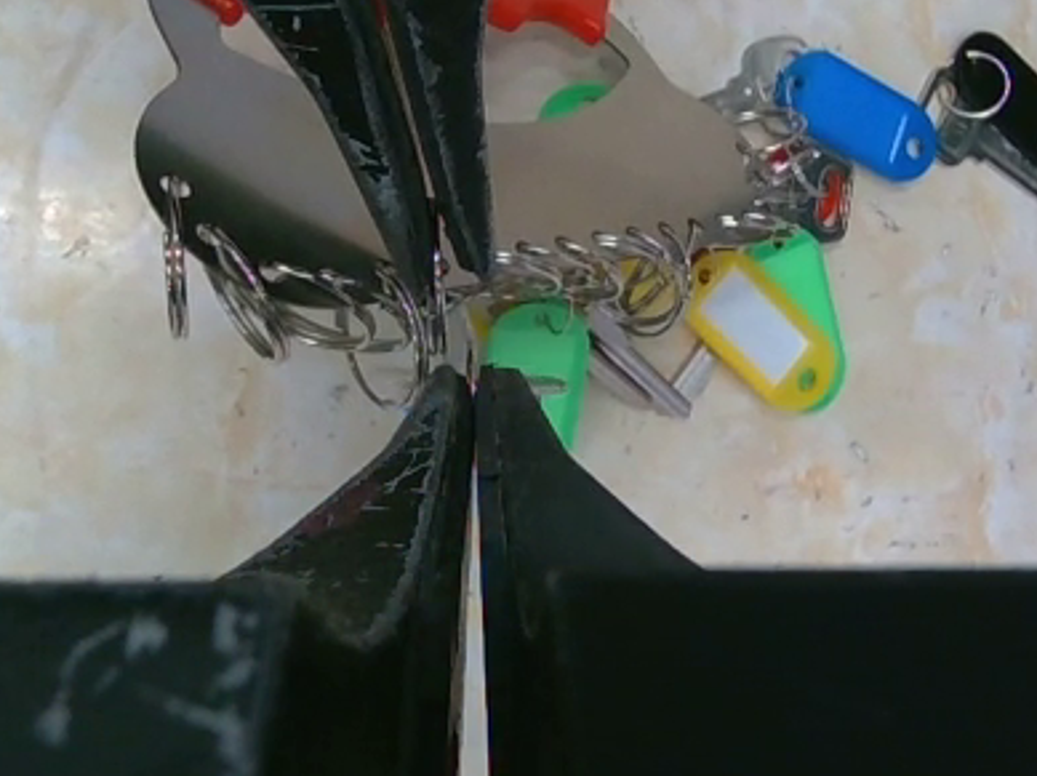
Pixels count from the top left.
Prompt: Discarding the one that sits higher in the picture, which of the blue-tagged key seen at [873, 126] or the yellow tag seen at [742, 318] is kept?
A. the yellow tag
B. the blue-tagged key
Response: A

Prompt: Is the glossy green tag seen at [790, 260] closer to the image's right edge than to its left edge?
A. no
B. yes
Response: B

Prompt: If the camera were level and pointing due north, would the blue-tagged key seen at [873, 126] be toward the east or west?
A. west
B. east
Response: B

Prompt: Suppose the image is rotated 180 degrees. Which of the silver key seen at [969, 140] or the glossy green tag seen at [790, 260] would end up nearer the bottom edge?
A. the glossy green tag
B. the silver key
Response: B

Prompt: After img = np.fliplr(img), which side of the yellow tag seen at [742, 318] is the silver key seen at [969, 140] on, left or right?
A. left
B. right
Response: A

Prompt: Is less or more of the blue-tagged key seen at [873, 126] found on the photo's left half than on its right half?
A. less
B. more
Response: A

